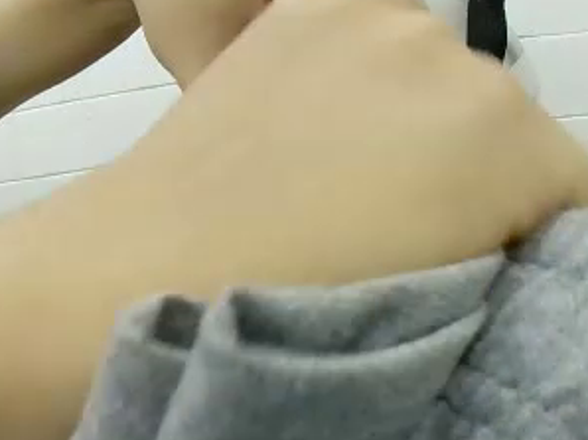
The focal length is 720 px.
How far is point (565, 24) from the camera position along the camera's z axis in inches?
66.03

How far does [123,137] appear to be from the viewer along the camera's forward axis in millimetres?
1885

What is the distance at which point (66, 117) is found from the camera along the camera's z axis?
74.92 inches

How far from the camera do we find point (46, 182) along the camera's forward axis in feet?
6.424
